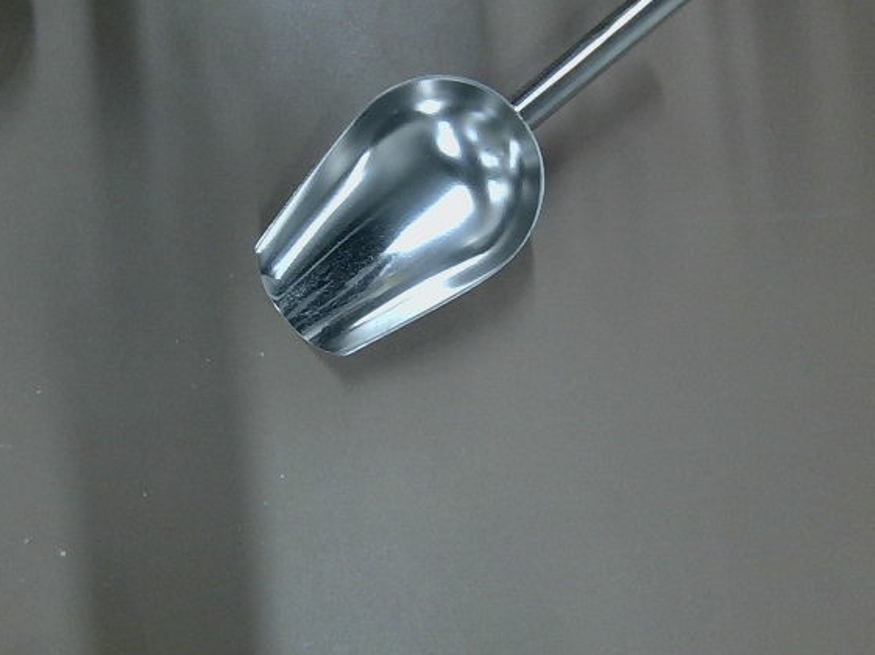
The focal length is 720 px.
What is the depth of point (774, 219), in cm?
36.8
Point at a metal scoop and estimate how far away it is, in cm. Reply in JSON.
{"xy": [423, 200], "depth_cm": 34.0}
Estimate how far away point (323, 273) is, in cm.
34.7
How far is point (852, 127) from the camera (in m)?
0.37
